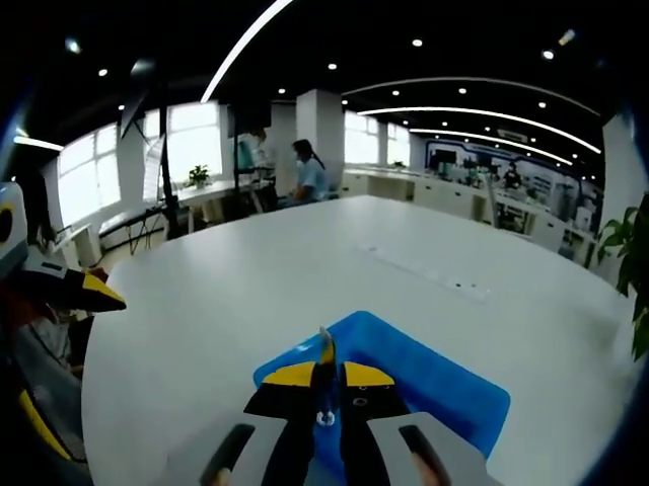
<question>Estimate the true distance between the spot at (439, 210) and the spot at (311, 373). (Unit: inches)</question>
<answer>103in.</answer>
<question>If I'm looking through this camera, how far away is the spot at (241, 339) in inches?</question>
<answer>9in.</answer>
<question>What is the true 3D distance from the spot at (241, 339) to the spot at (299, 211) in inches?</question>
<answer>24in.</answer>
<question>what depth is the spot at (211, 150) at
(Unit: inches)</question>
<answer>136in.</answer>
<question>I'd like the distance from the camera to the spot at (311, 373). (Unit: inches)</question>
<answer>3in.</answer>
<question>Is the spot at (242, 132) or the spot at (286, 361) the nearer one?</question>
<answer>The spot at (286, 361).</answer>
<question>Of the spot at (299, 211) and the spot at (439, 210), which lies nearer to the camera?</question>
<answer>The spot at (299, 211).</answer>
